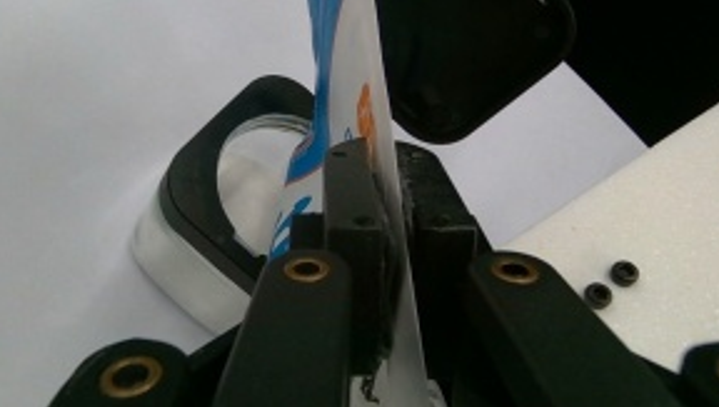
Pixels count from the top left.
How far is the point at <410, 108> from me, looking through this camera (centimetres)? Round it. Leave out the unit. 21
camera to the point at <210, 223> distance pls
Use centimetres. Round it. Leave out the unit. 17
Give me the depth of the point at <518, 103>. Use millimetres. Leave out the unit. 410
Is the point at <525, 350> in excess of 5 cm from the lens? yes
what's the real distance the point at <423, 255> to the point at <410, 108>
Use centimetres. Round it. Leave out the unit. 13
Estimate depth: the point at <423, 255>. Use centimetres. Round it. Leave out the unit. 9
